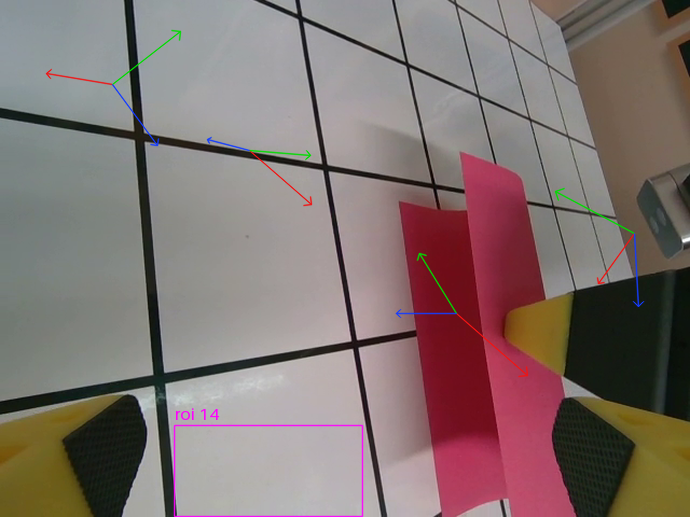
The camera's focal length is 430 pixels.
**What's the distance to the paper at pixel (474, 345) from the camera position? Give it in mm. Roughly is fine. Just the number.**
290

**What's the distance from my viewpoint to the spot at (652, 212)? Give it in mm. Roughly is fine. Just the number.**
223

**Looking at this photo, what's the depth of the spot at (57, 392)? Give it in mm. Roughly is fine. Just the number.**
139

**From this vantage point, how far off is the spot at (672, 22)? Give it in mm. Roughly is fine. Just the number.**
582

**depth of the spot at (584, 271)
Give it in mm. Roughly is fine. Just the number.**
448

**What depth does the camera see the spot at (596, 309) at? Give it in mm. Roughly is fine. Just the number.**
173

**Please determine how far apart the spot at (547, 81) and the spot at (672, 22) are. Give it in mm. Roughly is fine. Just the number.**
233

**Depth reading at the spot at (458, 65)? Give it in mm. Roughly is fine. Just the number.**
381

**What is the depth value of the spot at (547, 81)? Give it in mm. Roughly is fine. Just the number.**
523

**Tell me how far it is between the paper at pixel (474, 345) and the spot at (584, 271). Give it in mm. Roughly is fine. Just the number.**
234

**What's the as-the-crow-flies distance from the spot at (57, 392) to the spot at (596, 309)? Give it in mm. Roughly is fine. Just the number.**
202

